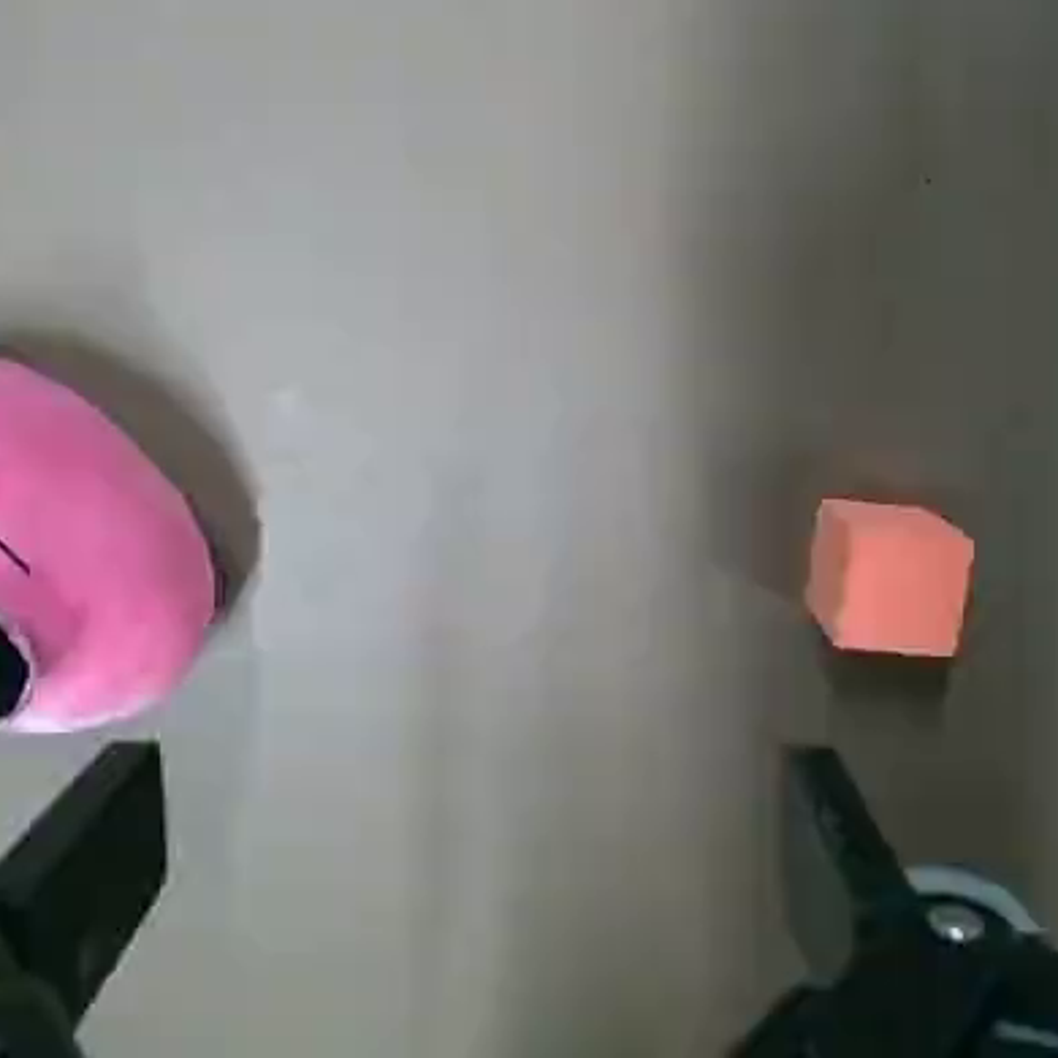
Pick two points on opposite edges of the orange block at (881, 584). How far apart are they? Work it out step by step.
Real span ~ 8.3 cm
Endpoints: (805, 575), (972, 595)
Span in pixels = sqrt((972 - 805)**2 + (595 - 575)**2) = 168 px
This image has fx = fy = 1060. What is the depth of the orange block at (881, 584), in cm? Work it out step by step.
Depth = focal length * real span / span in pixels = 1060 * 8.3 / 168 = 52.4 cm
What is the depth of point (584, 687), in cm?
58.7
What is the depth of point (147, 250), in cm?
54.4
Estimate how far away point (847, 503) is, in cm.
55.9
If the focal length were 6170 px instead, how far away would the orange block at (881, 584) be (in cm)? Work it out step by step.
Depth = focal length * real span / span in pixels = 6170 * 8.3 / 168 = 304.8 cm
